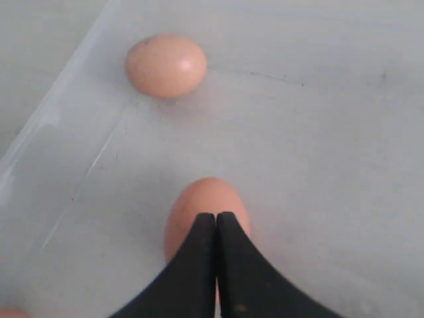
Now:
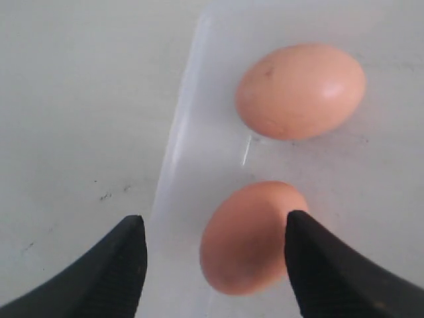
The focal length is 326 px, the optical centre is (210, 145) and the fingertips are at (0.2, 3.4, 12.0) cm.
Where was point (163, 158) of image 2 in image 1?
[46, 93]
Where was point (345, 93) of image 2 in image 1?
[190, 67]
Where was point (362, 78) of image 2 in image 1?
[204, 62]
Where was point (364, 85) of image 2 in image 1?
[204, 67]
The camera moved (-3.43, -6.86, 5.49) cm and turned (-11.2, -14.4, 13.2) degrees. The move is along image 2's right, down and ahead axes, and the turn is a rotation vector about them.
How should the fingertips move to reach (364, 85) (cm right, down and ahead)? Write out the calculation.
In image 1: (204, 67)
Lens distortion: small
With the camera's turn undone = (204, 67) rotated by (11.2, 14.4, -13.2) degrees = (262, -13)
Parallax in x = 262 - 364 = -102 px
Pixels from centre = 262 - 210 = 52 px
Depth = (focal length * move right - pixels from centre * move ahead) / parallax = (326 * (-3.43) - 52 * 5.49) / (-102) = (-1118.18 - 285.48) / (-102) = -1403.66 / (-102) = 13.8 cm
Right of the camera = (x - centre x) * depth / focal length = (364 - 210) * 13.8 / 326 = 6.5 cm
Down from the camera = (y - centre y) * depth / focal length = (85 - 145) * 13.8 / 326 = -2.5 cm
Offset = (right, down, depth) - fingertips = (6.5, -2.5, 13.8) - (0.2, 3.4, 12.0) = (6.3, -5.9, 1.8) cm
Is that point where the fingertips would close? no
